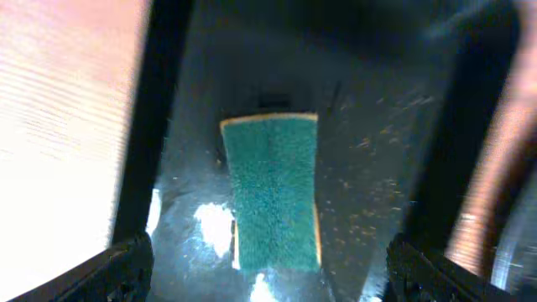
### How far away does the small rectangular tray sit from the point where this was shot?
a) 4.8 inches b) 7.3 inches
b

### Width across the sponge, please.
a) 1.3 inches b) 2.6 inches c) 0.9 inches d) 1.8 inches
d

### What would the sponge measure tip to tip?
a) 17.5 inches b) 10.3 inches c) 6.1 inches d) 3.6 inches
d

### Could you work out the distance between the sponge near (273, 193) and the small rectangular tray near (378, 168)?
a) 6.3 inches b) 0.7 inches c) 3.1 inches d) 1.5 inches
c

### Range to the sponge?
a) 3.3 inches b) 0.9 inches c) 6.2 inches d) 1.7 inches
c

